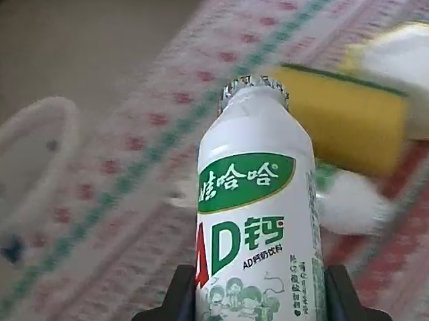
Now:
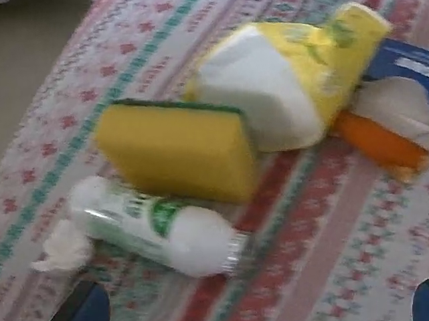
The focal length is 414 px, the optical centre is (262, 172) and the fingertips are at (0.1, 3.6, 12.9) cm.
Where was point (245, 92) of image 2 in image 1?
[403, 82]
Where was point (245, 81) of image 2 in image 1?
[406, 72]
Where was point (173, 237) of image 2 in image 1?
[332, 193]
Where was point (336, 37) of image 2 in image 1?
out of view
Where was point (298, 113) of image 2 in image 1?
out of view
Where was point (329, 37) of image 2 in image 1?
out of view
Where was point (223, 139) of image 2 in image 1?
[388, 117]
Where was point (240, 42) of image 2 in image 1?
[409, 37]
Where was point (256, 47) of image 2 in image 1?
[423, 45]
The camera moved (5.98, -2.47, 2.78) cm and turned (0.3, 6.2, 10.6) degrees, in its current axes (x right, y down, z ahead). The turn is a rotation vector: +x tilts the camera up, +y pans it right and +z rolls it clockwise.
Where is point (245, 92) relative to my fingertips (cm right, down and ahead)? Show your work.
In image 1: (403, 82)
Lens distortion: too large to triangulate
Depth by eye ≈ 22.6 cm
Right of the camera = (x - centre x) * depth / focal length = (245 - 262) * 22.6 / 414 = -0.9 cm
Down from the camera = (y - centre y) * depth / focal length = (92 - 172) * 22.6 / 414 = -4.4 cm
Offset = (right, down, depth) - fingertips = (-0.9, -4.4, 22.6) - (0.1, 3.6, 12.9) = (-1.0, -8.0, 9.7) cm
Would the fingertips close on that exact spot? no
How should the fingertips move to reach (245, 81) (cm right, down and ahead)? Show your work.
In image 1: (406, 72)
Lens distortion: too large to triangulate
Depth by eye ≈ 22.3 cm
Right of the camera = (x - centre x) * depth / focal length = (245 - 262) * 22.3 / 414 = -0.9 cm
Down from the camera = (y - centre y) * depth / focal length = (81 - 172) * 22.3 / 414 = -4.9 cm
Offset = (right, down, depth) - fingertips = (-0.9, -4.9, 22.3) - (0.1, 3.6, 12.9) = (-1.0, -8.5, 9.4) cm
Would the fingertips close on that exact spot? no
